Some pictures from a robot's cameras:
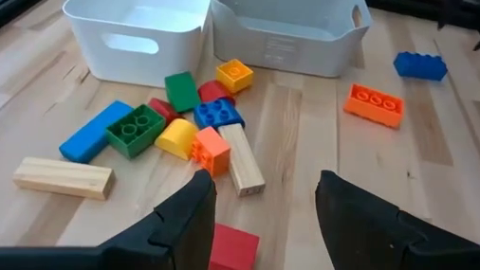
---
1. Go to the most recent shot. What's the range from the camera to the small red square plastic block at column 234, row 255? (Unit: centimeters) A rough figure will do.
22
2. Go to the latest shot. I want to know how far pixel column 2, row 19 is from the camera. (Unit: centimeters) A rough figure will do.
40
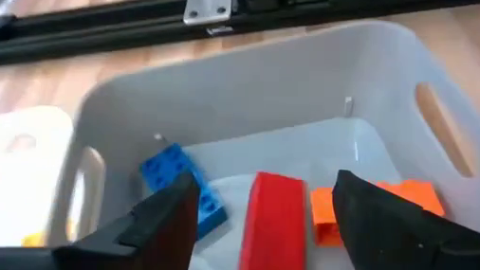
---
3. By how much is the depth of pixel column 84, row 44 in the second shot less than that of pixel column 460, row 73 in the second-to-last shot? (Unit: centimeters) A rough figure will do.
13
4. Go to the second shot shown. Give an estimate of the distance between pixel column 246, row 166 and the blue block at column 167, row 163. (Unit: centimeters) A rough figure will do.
6
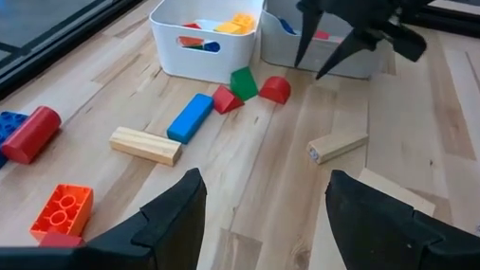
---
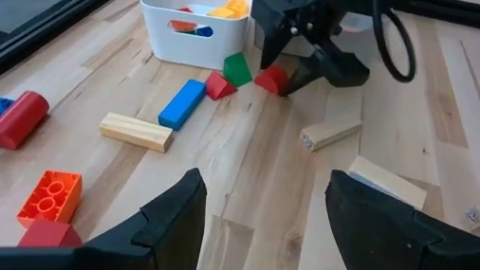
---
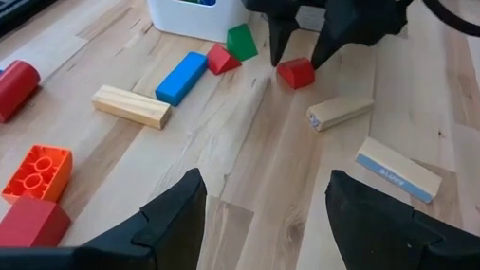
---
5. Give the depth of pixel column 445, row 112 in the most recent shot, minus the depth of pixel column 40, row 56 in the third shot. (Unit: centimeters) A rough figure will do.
-6
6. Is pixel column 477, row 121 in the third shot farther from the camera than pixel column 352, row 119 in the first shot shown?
yes
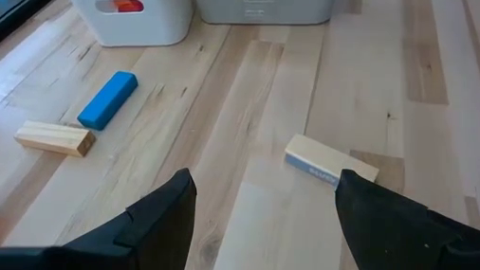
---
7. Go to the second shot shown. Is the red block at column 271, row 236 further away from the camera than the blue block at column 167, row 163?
no
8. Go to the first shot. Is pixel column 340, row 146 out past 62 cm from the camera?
no
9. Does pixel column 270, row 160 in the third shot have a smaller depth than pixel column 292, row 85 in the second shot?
no
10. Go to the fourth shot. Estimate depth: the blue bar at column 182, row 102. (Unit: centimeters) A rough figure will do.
36
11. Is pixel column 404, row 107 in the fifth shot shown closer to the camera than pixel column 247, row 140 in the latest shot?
no
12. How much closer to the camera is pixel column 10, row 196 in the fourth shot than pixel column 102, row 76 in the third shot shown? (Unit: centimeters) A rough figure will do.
16
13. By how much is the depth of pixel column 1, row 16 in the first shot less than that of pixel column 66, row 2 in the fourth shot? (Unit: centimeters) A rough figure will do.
194
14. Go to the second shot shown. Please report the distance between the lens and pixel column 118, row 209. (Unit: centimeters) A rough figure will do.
18
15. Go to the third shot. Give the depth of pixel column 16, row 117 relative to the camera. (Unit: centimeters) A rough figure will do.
33
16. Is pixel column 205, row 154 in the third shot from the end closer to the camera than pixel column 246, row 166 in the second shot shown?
no
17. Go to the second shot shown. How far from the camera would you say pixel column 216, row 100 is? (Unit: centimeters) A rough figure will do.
21
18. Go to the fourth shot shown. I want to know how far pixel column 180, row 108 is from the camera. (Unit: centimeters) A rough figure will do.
35
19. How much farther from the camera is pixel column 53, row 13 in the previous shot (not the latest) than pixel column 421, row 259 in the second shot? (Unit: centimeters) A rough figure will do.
35
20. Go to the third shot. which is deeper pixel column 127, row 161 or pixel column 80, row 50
pixel column 80, row 50
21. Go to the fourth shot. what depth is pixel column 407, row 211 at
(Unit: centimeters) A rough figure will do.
7
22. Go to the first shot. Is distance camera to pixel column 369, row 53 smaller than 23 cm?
no
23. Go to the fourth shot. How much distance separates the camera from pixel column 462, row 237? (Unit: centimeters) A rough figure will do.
6
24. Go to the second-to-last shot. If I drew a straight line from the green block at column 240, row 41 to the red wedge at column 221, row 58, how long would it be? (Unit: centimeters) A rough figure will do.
4
